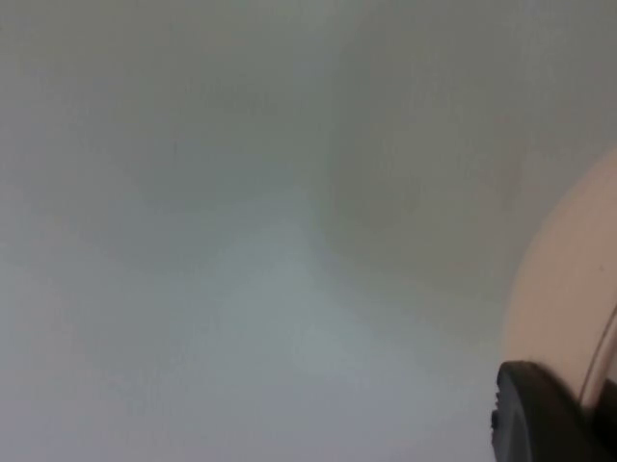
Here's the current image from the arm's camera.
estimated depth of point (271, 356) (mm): 205
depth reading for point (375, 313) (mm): 210
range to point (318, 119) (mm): 187
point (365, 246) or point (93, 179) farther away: point (365, 246)
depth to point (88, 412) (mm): 195
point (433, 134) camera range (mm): 194
